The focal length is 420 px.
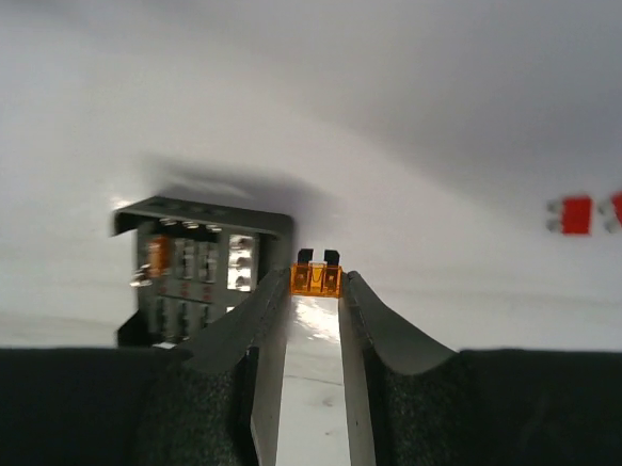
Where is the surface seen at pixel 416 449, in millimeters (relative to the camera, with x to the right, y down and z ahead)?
(12, 25, 47)

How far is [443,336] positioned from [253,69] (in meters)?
0.17

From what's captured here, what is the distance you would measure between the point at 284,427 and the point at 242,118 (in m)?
0.19

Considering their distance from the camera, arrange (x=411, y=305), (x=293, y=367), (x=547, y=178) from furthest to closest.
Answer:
(x=293, y=367) → (x=411, y=305) → (x=547, y=178)

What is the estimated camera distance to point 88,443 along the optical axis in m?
0.03

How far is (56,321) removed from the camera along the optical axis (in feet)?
0.91

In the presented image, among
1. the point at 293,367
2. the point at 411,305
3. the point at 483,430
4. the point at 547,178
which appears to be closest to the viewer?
the point at 483,430

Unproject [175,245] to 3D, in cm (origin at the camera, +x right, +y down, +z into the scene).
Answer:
(-6.8, 0.6, 21.3)

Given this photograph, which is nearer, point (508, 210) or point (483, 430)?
point (483, 430)

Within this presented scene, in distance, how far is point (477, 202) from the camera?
0.21 meters

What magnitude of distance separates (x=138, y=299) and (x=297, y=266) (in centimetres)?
12.6

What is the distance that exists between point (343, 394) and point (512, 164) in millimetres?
163

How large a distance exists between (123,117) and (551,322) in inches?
10.02

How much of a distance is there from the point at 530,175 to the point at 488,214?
27 millimetres

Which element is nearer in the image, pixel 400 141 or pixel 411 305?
pixel 400 141

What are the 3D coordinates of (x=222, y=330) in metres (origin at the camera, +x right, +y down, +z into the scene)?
(-0.019, 0.020, 0.089)

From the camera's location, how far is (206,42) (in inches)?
8.13

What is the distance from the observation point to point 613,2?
172 millimetres

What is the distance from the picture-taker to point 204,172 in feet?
0.75

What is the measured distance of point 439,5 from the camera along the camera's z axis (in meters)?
0.18

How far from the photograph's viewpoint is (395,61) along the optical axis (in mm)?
194

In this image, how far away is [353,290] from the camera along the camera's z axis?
117 mm
